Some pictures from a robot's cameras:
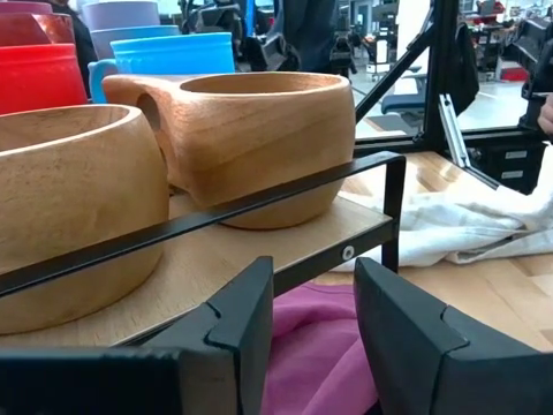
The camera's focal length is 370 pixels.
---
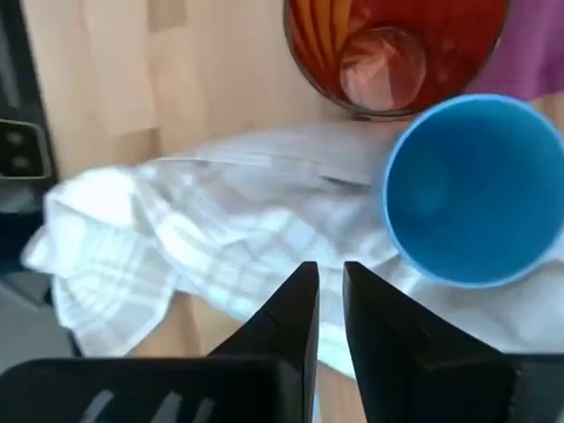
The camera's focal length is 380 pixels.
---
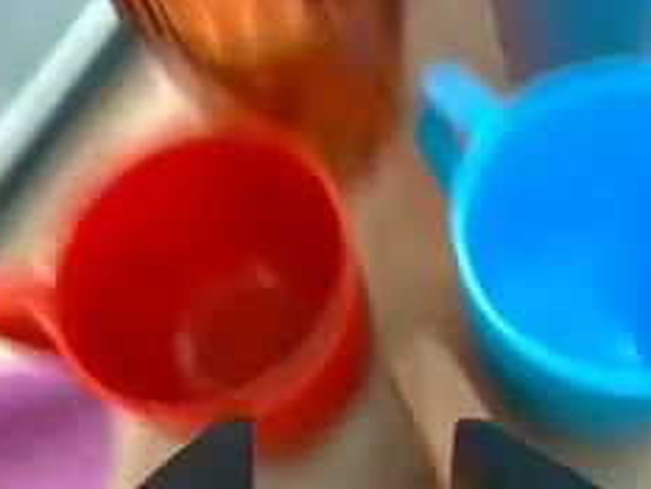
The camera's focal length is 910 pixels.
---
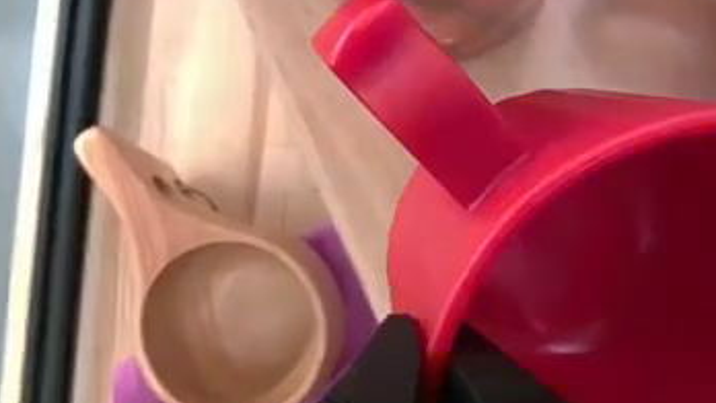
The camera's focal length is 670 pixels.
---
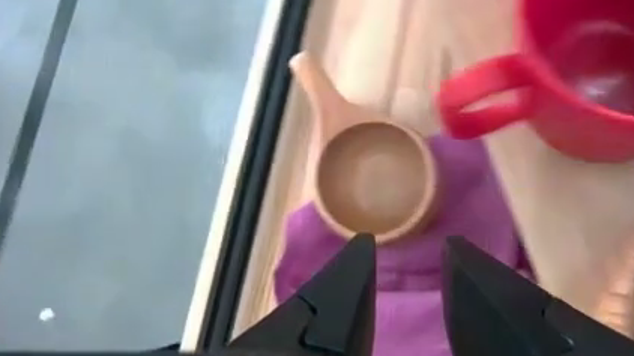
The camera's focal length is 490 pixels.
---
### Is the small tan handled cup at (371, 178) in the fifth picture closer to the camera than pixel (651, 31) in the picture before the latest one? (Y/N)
N

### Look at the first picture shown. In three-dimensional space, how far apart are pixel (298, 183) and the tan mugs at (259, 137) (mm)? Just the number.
24

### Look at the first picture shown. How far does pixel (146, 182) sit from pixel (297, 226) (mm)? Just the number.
69

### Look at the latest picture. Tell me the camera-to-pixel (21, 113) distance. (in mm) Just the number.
1781

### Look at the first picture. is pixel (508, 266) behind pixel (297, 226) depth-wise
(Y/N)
Y

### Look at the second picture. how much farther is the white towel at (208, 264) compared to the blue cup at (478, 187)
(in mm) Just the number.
47

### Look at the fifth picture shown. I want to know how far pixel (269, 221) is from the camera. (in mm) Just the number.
434

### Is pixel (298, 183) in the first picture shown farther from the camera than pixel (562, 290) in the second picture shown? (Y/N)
N

